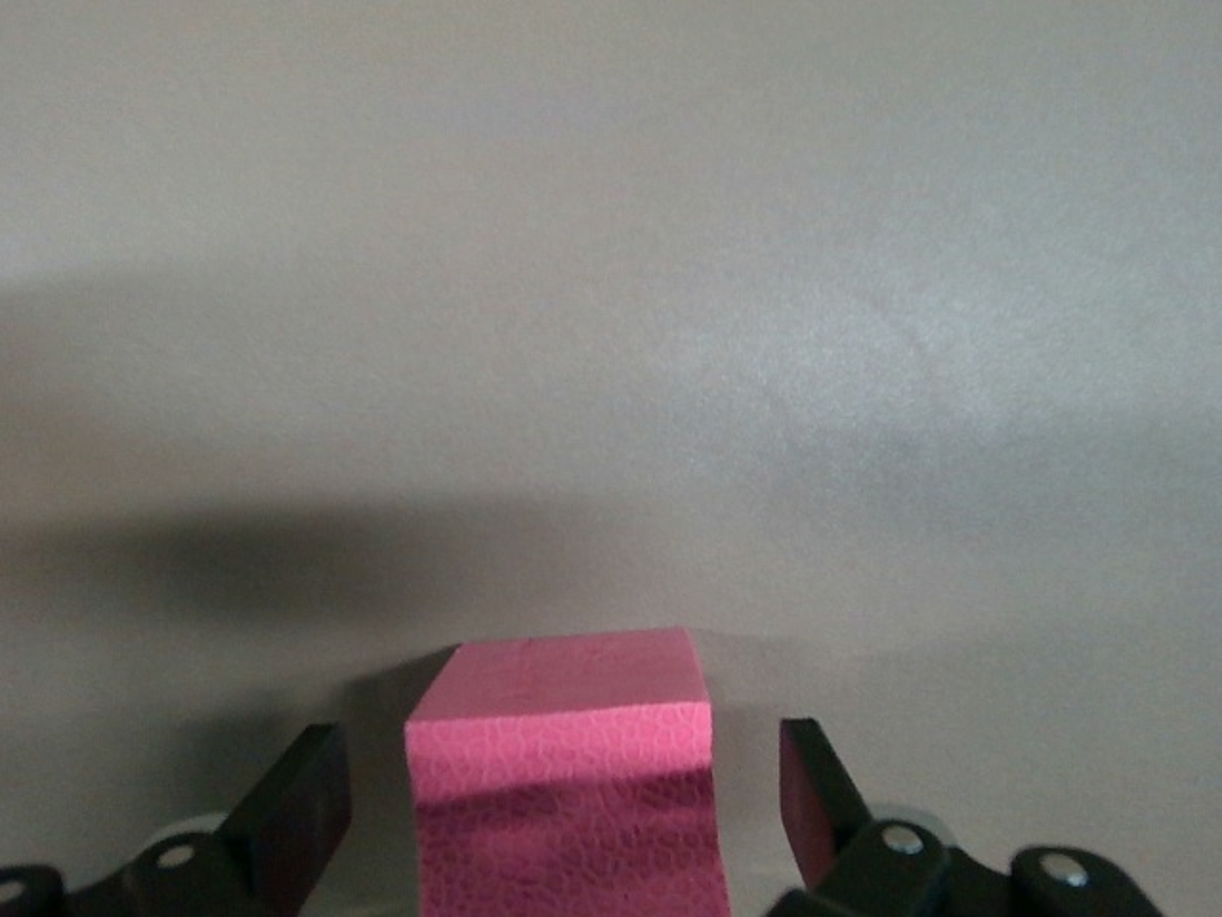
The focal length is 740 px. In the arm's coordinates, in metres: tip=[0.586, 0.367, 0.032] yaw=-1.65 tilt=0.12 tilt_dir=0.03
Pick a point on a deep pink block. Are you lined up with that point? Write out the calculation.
Deep pink block: at (566, 774)
Going straight down, the gripper lands at: (567, 730)
Offset right in the image ≈ 0.002 m
Offset up in the image ≈ 0.001 m
Image right, in the arm's axes = (cos(yaw), sin(yaw)) = (cos(-1.65), sin(-1.65)) = (-0.079, -0.997)
Image up, in the arm's axes = (-sin(yaw), cos(yaw)) = (0.997, -0.079)
Move = offset right × image right + offset up × image up = 0.002 × (-0.079, -0.997) + 0.001 × (0.997, -0.079) = (0.001, -0.002) m
Goal = tip + move = (0.586, 0.367) + (0.001, -0.002) = (0.587, 0.365) m
Length of the move = √(0.001² + (-0.002)²) = 0.002 m
Lined up (within 0.02 m)? 0.002 < 0.02, so yes
